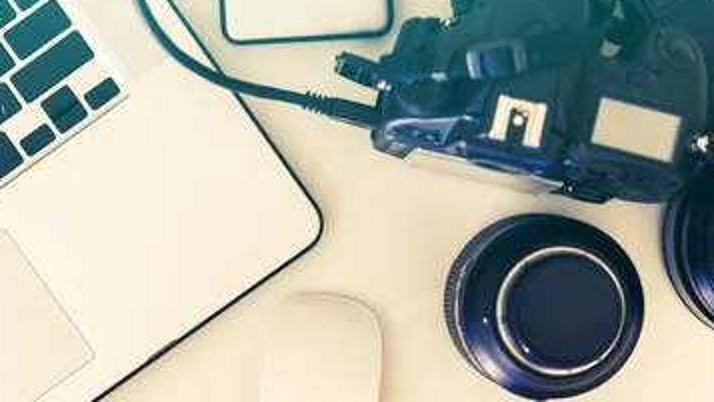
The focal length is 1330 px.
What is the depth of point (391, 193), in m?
0.660
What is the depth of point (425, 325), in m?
0.664
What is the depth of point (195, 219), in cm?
64.7
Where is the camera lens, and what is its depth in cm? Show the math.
Location: (545, 307)
Edge pixels: (449, 281), (641, 331)
Apparent size = √((641 - 449)² + (331 - 281)²) = 198 px
Actual size ≈ 8.9 cm
Distance from the camera = focal length · actual size / apparent size = 1330 · 8.9 / 198 = 59.8 cm
